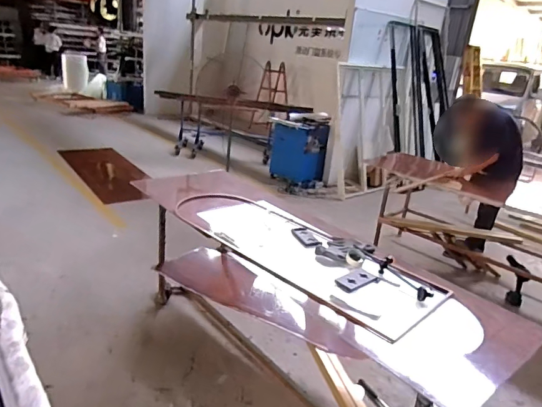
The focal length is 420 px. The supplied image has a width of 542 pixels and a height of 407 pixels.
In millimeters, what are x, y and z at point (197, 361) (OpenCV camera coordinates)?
(-417, 888, 2361)

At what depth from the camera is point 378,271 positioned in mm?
1819

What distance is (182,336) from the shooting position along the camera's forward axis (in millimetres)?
2527

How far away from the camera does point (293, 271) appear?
1.782 meters

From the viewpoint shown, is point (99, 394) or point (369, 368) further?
point (369, 368)

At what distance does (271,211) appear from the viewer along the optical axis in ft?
7.680

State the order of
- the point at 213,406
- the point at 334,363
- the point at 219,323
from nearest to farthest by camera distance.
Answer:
the point at 334,363 < the point at 213,406 < the point at 219,323

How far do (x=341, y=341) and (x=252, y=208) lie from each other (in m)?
0.952

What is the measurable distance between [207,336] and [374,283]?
4.032ft

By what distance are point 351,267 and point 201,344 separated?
1111mm

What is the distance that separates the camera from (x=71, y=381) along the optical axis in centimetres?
202.5

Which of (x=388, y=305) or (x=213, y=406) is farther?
(x=213, y=406)

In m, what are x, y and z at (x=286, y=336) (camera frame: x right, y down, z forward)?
(0.102, 0.847, 2.676)

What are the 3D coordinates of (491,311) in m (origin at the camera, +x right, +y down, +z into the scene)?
(0.926, 0.452, 1.758)

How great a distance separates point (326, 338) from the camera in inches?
99.86

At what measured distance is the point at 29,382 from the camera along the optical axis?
1093 millimetres

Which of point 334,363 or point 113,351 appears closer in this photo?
point 334,363

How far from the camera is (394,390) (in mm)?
2261

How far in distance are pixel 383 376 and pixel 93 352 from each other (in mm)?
1598

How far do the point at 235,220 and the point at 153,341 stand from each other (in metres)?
0.904

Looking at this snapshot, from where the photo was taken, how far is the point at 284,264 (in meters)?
1.838

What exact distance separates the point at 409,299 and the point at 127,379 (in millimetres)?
1470

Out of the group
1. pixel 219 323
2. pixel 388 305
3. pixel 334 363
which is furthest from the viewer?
pixel 219 323
